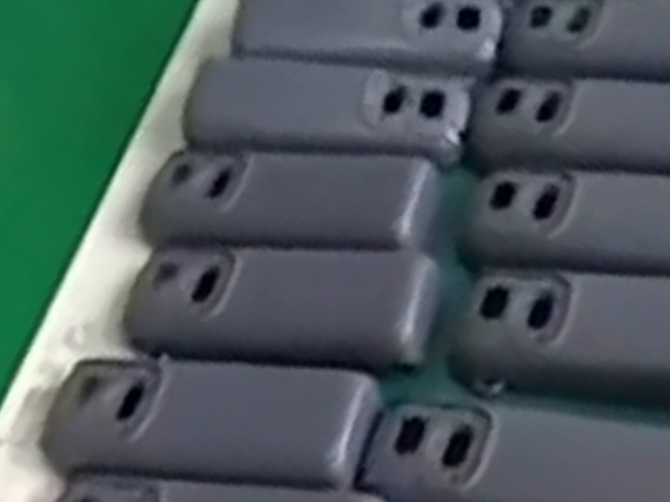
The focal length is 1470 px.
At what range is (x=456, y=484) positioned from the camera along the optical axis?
43.5 centimetres

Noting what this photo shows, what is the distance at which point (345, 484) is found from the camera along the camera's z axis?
436 mm

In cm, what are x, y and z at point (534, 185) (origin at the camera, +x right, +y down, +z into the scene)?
(6.8, -2.2, 50.4)

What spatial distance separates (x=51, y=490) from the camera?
0.474m

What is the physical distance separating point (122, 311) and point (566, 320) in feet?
0.505

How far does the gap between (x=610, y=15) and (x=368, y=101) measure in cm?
10.1

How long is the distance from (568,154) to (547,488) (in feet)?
0.438

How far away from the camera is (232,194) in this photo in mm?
526

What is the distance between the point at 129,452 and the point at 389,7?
0.214m

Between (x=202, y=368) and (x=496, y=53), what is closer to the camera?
(x=202, y=368)

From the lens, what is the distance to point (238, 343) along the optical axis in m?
0.488

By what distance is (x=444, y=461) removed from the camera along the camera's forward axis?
0.441 metres

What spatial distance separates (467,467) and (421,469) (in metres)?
0.014

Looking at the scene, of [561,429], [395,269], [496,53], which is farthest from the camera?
[496,53]

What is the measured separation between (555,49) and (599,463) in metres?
0.193

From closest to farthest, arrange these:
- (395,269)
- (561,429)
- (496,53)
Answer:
(561,429)
(395,269)
(496,53)

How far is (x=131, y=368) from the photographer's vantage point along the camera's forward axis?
482 millimetres

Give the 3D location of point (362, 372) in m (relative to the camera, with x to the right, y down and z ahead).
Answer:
(0.009, 0.038, 0.463)

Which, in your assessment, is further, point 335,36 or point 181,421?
point 335,36

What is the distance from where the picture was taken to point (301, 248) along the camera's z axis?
50.2 cm

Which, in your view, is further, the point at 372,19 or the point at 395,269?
the point at 372,19

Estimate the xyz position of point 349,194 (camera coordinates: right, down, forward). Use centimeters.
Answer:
(0.5, -2.0, 51.4)

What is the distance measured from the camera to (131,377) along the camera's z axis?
48.0 cm
